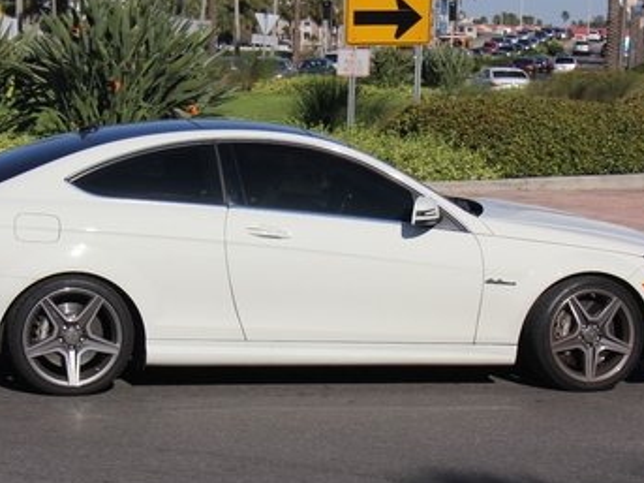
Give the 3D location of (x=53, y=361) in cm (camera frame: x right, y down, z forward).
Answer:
(-142, 64, 781)

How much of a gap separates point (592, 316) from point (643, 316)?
30 cm

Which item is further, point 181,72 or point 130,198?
point 181,72

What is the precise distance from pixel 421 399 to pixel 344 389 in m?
0.46

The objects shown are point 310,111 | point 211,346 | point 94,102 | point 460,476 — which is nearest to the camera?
point 460,476

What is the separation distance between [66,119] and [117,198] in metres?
11.0

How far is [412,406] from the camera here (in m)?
8.02

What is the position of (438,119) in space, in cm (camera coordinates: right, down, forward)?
(159, -167, 2010)

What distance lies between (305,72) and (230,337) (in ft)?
171

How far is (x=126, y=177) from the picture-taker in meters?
8.03

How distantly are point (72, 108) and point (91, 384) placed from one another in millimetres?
11084

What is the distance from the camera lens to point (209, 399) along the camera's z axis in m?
8.04

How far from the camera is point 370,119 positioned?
21754mm

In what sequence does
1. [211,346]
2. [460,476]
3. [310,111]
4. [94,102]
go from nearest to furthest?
[460,476]
[211,346]
[94,102]
[310,111]

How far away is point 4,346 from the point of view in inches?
305

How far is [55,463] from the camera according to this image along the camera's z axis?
6676 mm

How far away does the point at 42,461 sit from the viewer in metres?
6.70

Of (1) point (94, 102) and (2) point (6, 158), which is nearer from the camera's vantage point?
(2) point (6, 158)

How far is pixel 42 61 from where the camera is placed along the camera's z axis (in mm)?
18662

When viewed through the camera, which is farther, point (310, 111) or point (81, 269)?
point (310, 111)

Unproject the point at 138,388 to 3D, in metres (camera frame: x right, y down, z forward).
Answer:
(-1.03, 0.82, 8.25)

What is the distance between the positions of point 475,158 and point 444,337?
1141 centimetres

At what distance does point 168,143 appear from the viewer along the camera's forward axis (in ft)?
26.6
